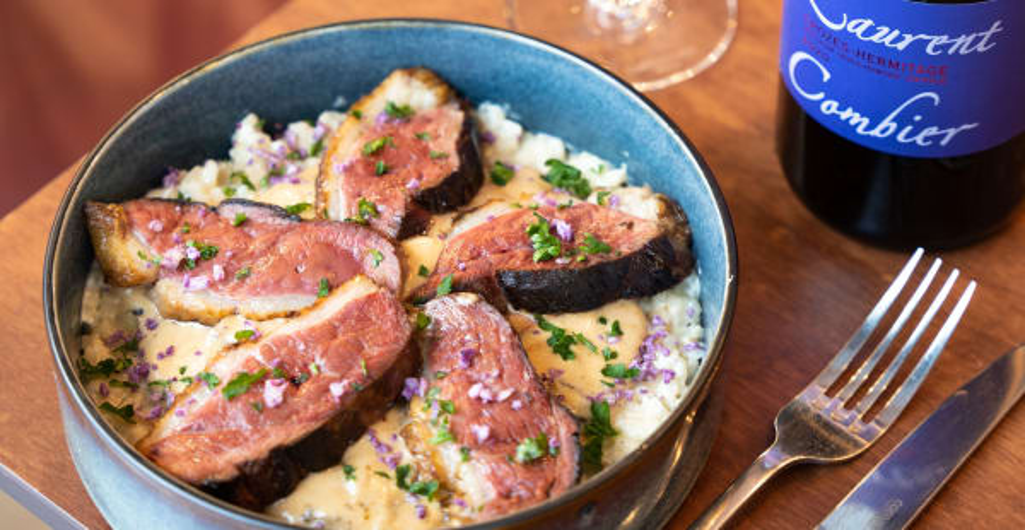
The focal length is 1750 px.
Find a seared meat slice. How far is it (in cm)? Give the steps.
Location: (233, 257)
Opposite edges: (93, 243), (397, 267)
Size in pixels = √((397 - 93)² + (267 - 243)²) = 305 px
Physical size ≈ 7.8 cm
Depth = focal length · physical size / size in pixels = 1750 · 7.8 / 305 = 44.8 cm
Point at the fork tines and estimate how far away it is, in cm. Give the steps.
Location: (889, 341)
Opposite edges: (839, 407), (955, 269)
Size in pixels = √((955 - 839)² + (407 - 269)²) = 180 px
Physical size ≈ 4.6 cm
Depth = focal length · physical size / size in pixels = 1750 · 4.6 / 180 = 44.7 cm
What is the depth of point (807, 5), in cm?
44.5
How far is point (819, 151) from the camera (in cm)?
47.3
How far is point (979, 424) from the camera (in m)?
0.435
